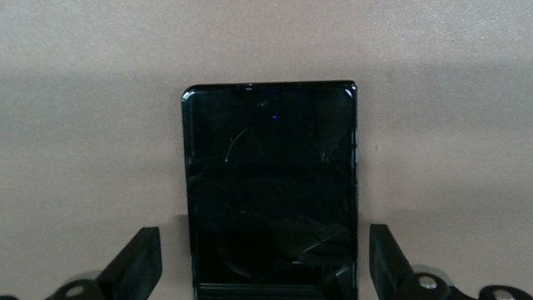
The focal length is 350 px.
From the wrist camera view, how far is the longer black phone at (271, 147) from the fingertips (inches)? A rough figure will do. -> 2 inches
